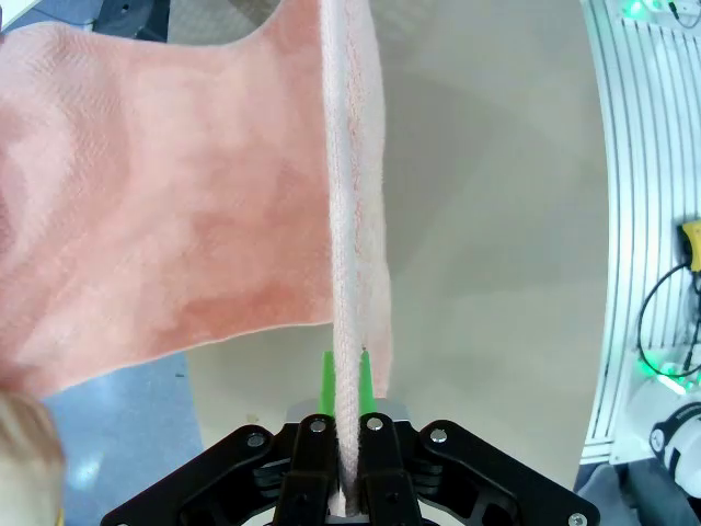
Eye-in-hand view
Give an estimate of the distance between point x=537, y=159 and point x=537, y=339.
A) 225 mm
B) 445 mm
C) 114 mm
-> A
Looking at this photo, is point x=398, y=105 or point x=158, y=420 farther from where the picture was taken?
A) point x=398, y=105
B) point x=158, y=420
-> B
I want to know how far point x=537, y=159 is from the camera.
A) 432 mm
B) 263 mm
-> A
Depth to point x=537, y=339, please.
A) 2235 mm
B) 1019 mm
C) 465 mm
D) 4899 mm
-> C
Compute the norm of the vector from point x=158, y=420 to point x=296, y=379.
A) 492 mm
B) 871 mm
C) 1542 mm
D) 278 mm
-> C
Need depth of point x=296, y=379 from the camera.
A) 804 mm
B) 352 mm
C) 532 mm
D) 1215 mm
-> C
